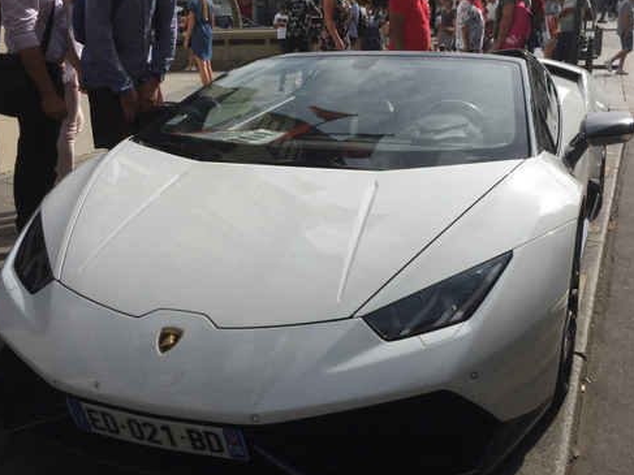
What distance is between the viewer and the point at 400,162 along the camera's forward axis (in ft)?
8.63

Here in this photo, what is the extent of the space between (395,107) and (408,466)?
1.61 meters

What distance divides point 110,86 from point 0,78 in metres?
0.57

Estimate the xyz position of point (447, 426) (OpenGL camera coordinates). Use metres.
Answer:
(0.33, -0.47, -1.87)

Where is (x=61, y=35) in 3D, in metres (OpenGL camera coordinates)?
(-1.32, 1.04, -3.80)

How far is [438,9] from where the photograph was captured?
24.1 meters

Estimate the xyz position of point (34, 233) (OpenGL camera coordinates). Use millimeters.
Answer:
(-968, 13, -2533)

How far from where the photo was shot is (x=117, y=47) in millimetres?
4008

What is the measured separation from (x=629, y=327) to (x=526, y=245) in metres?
1.61

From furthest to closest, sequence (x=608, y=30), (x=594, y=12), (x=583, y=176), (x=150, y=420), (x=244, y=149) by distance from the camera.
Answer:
(x=608, y=30) > (x=594, y=12) > (x=583, y=176) > (x=244, y=149) > (x=150, y=420)

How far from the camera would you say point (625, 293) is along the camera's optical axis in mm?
3865

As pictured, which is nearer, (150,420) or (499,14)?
(150,420)

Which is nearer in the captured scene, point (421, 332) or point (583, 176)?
point (421, 332)

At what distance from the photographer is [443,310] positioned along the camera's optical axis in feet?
6.36

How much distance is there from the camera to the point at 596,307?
12.1 ft

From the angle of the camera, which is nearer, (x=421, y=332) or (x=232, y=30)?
(x=421, y=332)

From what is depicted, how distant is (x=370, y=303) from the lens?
194cm

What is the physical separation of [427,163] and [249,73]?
1318 millimetres

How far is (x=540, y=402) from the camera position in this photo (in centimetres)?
211

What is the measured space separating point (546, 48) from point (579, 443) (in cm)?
1402

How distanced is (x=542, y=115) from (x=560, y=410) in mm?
1197

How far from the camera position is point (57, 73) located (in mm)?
3791

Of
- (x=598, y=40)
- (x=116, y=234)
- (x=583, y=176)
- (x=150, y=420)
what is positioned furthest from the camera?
(x=598, y=40)
